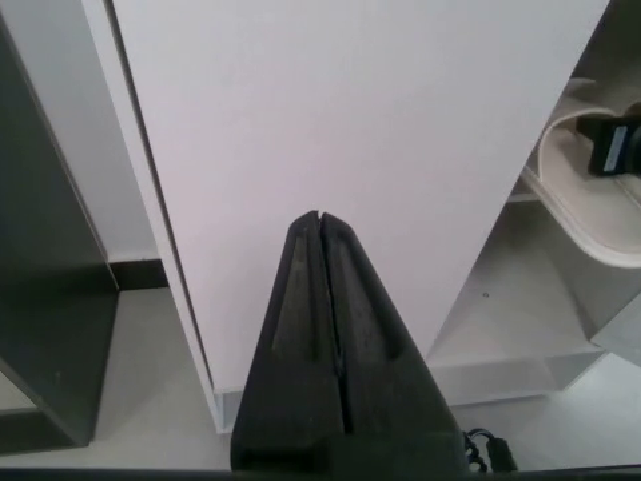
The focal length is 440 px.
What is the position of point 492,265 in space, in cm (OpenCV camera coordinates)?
(23.8, 3.5, 62.9)

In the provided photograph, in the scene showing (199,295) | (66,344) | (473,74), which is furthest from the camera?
(66,344)

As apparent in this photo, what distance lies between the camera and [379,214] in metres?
0.32

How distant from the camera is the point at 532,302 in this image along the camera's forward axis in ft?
1.94

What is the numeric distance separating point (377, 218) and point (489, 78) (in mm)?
114

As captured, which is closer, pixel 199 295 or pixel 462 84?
pixel 462 84

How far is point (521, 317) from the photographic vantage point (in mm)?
577

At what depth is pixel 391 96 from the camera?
246 millimetres

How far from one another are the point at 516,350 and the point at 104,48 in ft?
1.76

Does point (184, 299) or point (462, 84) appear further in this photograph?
point (184, 299)

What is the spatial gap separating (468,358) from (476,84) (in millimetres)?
378

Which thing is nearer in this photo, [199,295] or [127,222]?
[199,295]

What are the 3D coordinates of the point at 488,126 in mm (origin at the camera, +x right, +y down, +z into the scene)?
(101, -69, 274)

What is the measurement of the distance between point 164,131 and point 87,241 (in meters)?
0.43

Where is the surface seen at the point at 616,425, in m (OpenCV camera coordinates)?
(0.417, 0.262, 0.644)

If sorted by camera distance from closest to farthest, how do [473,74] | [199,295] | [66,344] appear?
[473,74] < [199,295] < [66,344]

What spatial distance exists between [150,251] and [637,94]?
0.65m

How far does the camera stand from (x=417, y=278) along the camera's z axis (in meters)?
0.38

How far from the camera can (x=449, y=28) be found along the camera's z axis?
224 mm

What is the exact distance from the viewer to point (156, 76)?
0.21 m

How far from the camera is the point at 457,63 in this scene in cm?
23.9

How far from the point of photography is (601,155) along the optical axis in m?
0.41

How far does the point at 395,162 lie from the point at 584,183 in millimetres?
245
